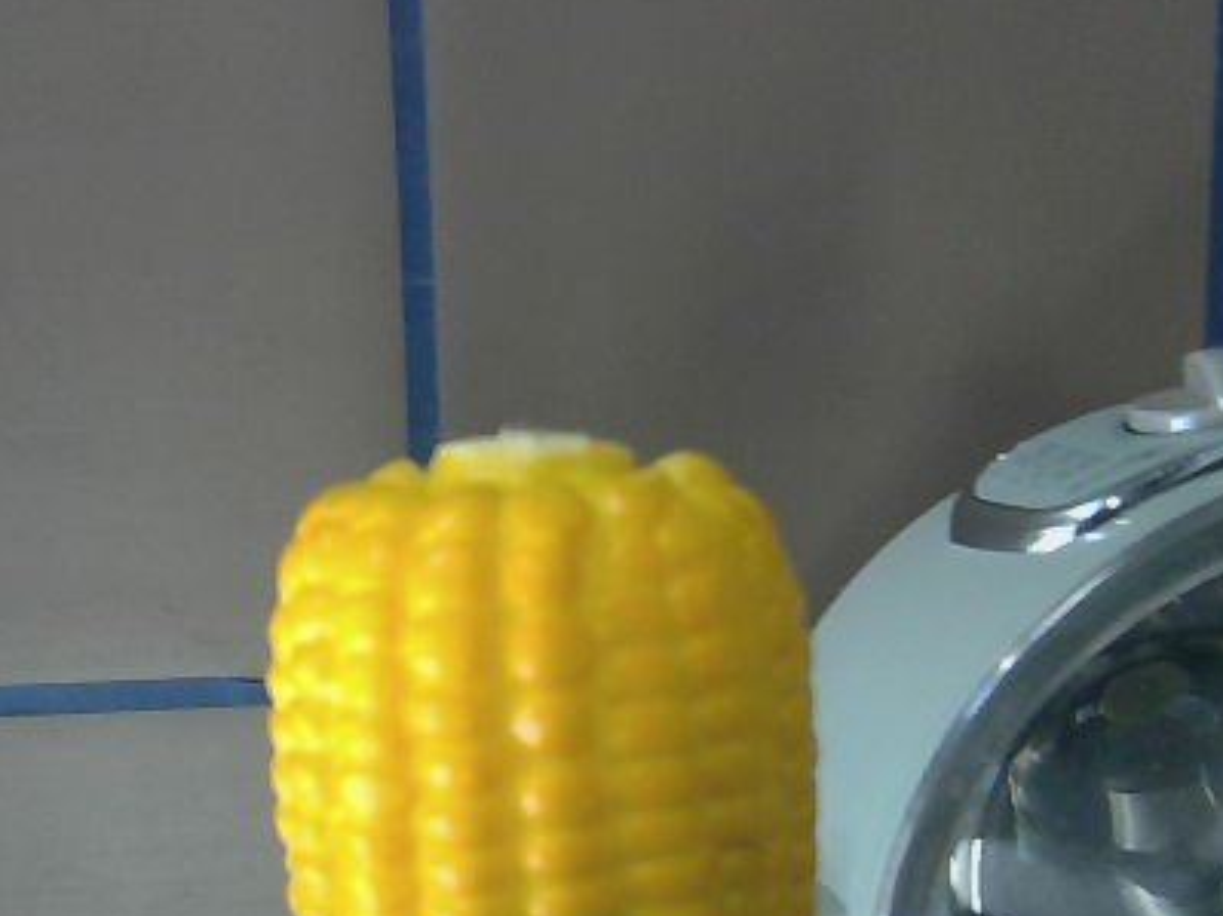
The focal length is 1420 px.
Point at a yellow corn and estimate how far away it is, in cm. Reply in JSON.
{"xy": [541, 669], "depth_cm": 11.4}
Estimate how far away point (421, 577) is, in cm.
11.7
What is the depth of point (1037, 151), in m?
0.417
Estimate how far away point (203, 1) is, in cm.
40.8
